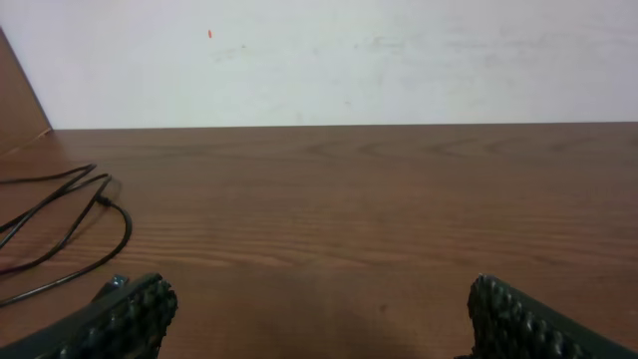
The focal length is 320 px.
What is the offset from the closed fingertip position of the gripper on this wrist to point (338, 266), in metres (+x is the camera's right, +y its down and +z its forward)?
(0.017, 0.051, 0.219)

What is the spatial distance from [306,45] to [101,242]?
408 mm

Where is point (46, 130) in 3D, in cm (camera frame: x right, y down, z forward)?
(-53.0, -9.5, 61.6)

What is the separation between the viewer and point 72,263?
325 millimetres

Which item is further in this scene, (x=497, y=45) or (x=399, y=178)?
(x=497, y=45)

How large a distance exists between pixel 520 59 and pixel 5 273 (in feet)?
2.440

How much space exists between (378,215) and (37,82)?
25.69 inches

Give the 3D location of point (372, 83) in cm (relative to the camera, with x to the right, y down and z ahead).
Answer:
(8.8, -16.8, 56.5)

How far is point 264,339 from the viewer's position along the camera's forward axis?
0.252 meters

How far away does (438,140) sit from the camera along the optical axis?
1.780ft

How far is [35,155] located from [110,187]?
0.216 m

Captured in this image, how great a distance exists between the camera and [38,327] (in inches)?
10.45

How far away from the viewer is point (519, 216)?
37.0 cm

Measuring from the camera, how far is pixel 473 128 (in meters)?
0.577

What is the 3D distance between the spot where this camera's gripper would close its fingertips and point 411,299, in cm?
21.3

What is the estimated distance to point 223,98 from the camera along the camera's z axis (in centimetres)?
58.8

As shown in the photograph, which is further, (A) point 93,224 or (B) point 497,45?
(B) point 497,45

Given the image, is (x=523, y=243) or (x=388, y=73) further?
(x=388, y=73)

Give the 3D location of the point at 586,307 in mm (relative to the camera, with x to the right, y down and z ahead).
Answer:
(222, 107, 268)

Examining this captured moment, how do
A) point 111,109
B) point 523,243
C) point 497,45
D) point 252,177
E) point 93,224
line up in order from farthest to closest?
1. point 111,109
2. point 497,45
3. point 252,177
4. point 93,224
5. point 523,243

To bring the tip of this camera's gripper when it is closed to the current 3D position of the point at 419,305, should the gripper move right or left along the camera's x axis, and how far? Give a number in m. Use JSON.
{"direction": "right", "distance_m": 0.084}

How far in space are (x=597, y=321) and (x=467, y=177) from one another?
0.222 meters

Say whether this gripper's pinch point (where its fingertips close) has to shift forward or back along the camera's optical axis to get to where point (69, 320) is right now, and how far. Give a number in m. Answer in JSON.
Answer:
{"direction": "back", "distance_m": 0.030}

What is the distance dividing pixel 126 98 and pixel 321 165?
0.398 m

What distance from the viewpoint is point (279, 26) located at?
0.523 m

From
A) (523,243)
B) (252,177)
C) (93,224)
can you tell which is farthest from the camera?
(252,177)

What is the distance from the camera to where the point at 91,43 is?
1.784 ft
